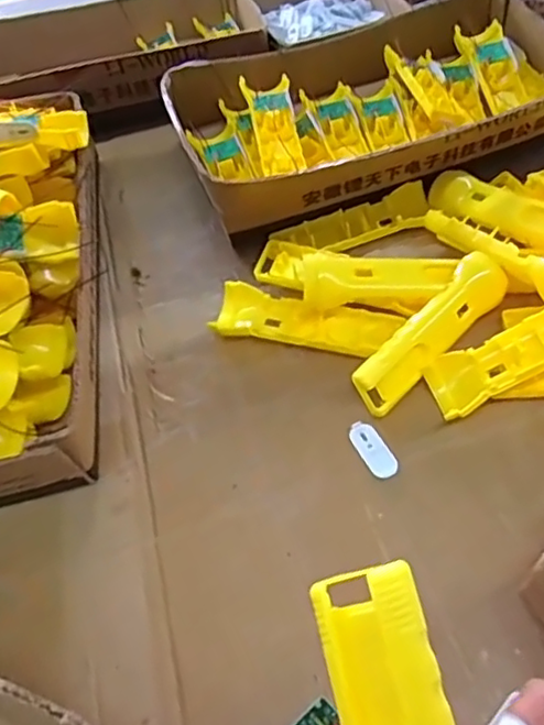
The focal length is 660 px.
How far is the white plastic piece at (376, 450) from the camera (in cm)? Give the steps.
Edge pixels: (353, 423), (391, 477)
True size ~ 4.9 cm
Size in the image = sqrt((391 - 353)**2 + (477 - 423)**2) = 66 px
Depth = focal length * true size / size in the image = 660 * 4.9 / 66 = 49.0 cm
